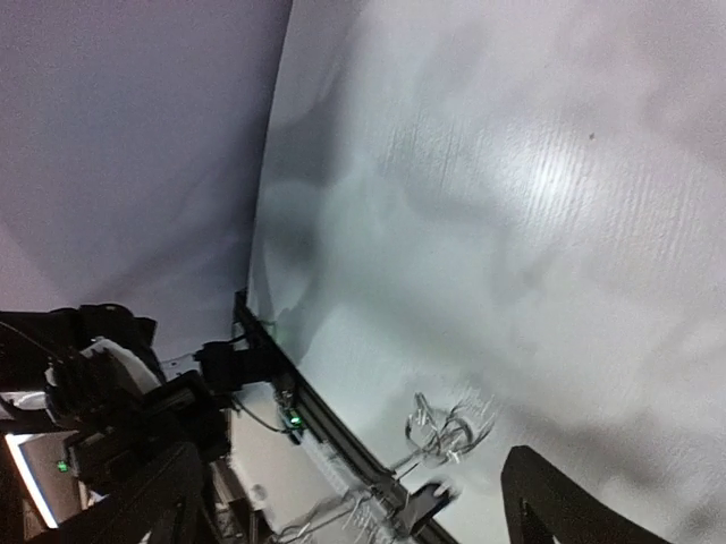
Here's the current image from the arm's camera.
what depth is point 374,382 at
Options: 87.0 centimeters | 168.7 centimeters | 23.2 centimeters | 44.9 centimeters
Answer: 44.9 centimeters
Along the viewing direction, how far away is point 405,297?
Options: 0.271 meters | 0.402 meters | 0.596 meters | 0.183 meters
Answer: 0.402 meters
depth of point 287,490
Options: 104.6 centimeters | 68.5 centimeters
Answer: 68.5 centimeters
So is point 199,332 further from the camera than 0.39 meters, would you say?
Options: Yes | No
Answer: Yes
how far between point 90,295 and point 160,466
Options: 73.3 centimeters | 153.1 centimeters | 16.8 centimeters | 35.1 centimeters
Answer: 73.3 centimeters
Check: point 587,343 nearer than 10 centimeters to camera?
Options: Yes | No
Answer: No
